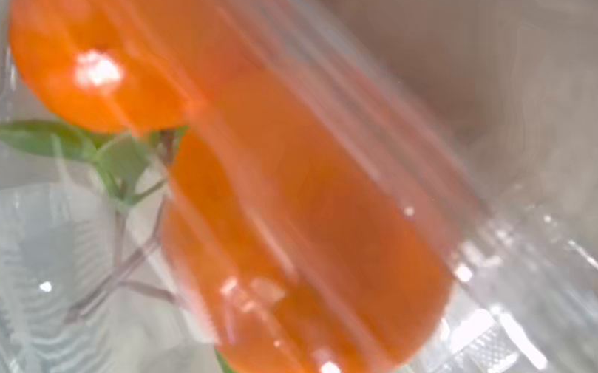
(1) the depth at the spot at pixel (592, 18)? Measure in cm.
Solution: 9.6 centimetres
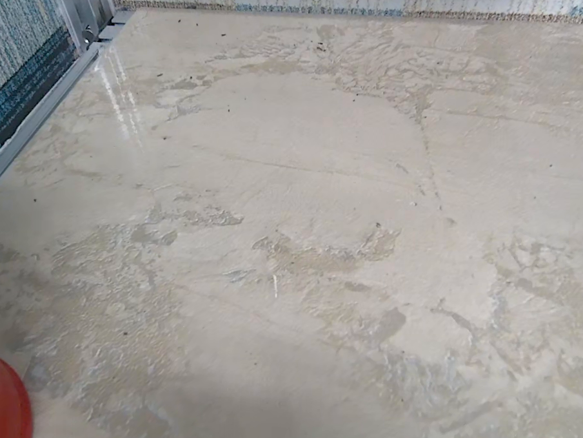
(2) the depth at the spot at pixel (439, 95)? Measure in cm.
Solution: 29.1 centimetres
